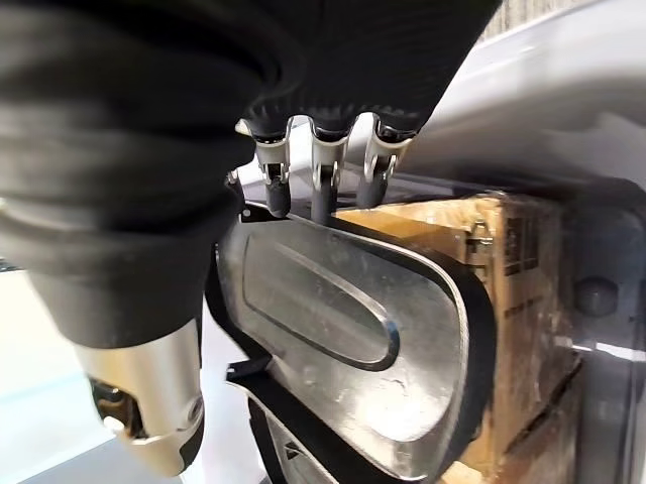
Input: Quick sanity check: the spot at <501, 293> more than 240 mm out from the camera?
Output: No
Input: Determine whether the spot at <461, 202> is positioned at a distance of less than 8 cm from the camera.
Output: No
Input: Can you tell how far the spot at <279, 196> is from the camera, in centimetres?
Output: Looks like 16.6 cm.
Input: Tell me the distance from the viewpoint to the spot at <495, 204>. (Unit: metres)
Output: That's 0.179 m.
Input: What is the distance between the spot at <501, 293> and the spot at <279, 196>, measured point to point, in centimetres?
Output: Just about 14.4 cm.
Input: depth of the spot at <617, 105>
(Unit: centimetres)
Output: About 12.8 cm.
